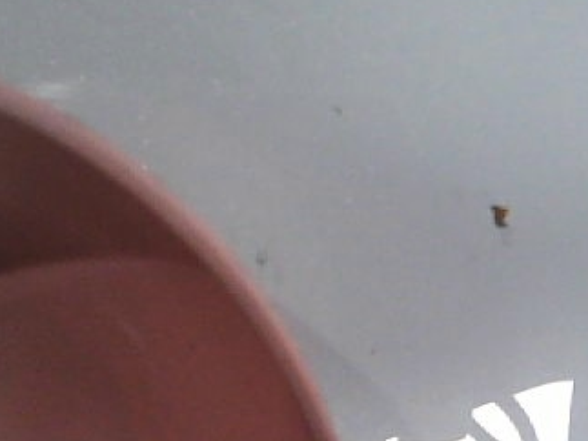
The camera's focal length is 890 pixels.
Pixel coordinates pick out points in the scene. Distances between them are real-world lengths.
Q1. How far would I have to move to get from the point at <290, 108> to the point at <230, 119> in a straight line? No need to be exact.
A1. about 1 centimetre

Q2. Is the point at <230, 119> out past 20 centimetres from the camera? True or false?
A2. false

Q3. The point at <335, 281> — depth? No need to be exact.
A3. about 16 centimetres

Q4. From where this photo was taken, how far away is the point at <235, 265>? No need to be exact.
A4. about 16 centimetres

Q5. In this photo, does the point at <547, 423> lie less than 31 centimetres from the point the shot was taken from? True or false?
A5. true

Q6. In this picture, how far from the camera is the point at <290, 108>? No need to be exact.
A6. about 16 centimetres

Q7. What is the true 3D distance from the point at <90, 115> to the point at <547, 423>? No need to be exact.
A7. about 10 centimetres

Q8. What is the depth value of the point at <299, 148>? No need to be exact.
A8. about 16 centimetres

